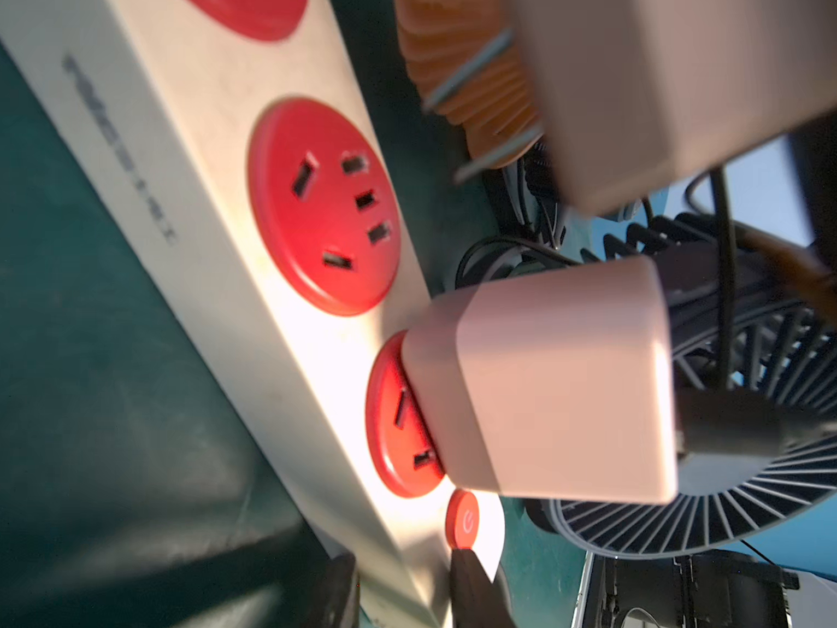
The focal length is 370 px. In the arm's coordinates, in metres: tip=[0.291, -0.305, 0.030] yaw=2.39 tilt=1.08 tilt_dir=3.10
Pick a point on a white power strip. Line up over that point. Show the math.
White power strip: at (154, 87)
Where the gripper would land: (407, 539)
Gap right in the image ≈ -0.067 m
Gap up in the image ≈ 0.072 m
Image right, in the arm's axes = (cos(yaw), sin(yaw)) = (cos(2.39), sin(2.39)) = (-0.731, 0.683)
Image up, in the arm's axes = (-sin(yaw), cos(yaw)) = (-0.683, -0.731)
Move = gap right · image right + gap up · image up = -0.067 · (-0.731, 0.683) + 0.072 · (-0.683, -0.731) = (0.000, -0.098) m
Target = tip + move = (0.291, -0.305) + (0.000, -0.098) = (0.291, -0.403) m
Distance to move = √(0.000² + (-0.098)²) = 0.098 m
Lined up before the move (within 0.02 m)? 0.098 ≥ 0.02, so no
